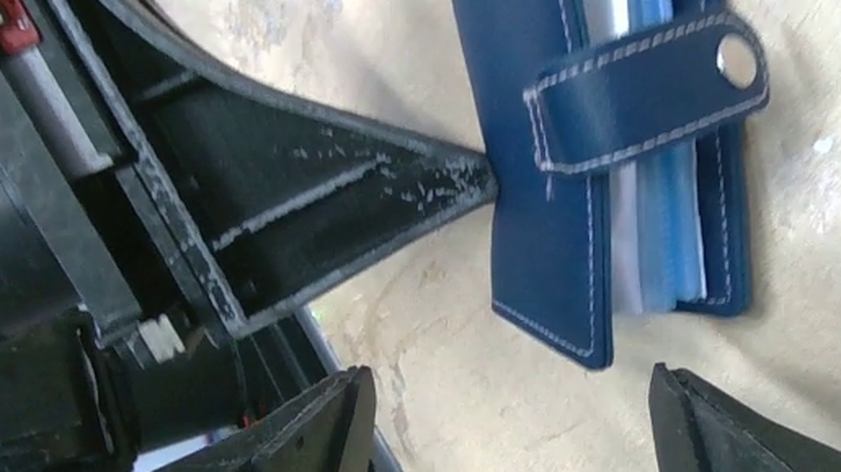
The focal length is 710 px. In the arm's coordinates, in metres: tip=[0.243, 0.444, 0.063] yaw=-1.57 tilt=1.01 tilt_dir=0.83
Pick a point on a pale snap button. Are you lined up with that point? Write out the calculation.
Pale snap button: pixel (737, 64)
Spot straight below the gripper: (662, 349)
Gap right in the image ≈ 0.027 m
Gap up in the image ≈ 0.068 m
Image right, in the arm's axes = (cos(yaw), sin(yaw)) = (cos(-1.57), sin(-1.57)) = (0.001, -1.000)
Image up, in the arm's axes = (-sin(yaw), cos(yaw)) = (1.000, 0.001)
Move = gap right × image right + gap up × image up = 0.027 × (0.001, -1.000) + 0.068 × (1.000, 0.001) = (0.068, -0.027) m
Target = tip + move = (0.243, 0.444) + (0.068, -0.027) = (0.311, 0.417) m
Length of the move = √(0.068² + (-0.027)²) = 0.073 m
Lined up (within 0.02 m)? 0.073 ≥ 0.02, so no
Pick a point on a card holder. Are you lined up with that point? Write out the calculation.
Card holder: pixel (583, 105)
Spot straight below the gripper: (662, 349)
Gap right in the image ≈ 0.012 m (measured in the arm's xy plane; from this camera angle, the point appears left of the landing spot)
Gap up in the image ≈ 0.060 m
Image right, in the arm's axes = (cos(yaw), sin(yaw)) = (cos(-1.57), sin(-1.57)) = (0.001, -1.000)
Image up, in the arm's axes = (-sin(yaw), cos(yaw)) = (1.000, 0.001)
Move = gap right × image right + gap up × image up = 0.012 × (0.001, -1.000) + 0.060 × (1.000, 0.001) = (0.060, -0.012) m
Target = tip + move = (0.243, 0.444) + (0.060, -0.012) = (0.303, 0.432) m
Length of the move = √(0.060² + (-0.012)²) = 0.061 m
Lined up (within 0.02 m)? 0.061 ≥ 0.02, so no
